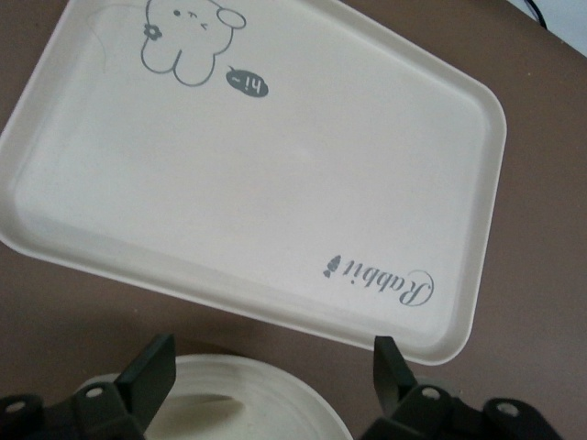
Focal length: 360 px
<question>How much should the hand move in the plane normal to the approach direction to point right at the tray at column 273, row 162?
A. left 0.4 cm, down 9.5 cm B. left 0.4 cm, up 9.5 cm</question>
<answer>B</answer>
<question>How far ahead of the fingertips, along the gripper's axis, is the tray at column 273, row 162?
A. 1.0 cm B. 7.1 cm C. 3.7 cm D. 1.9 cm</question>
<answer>B</answer>
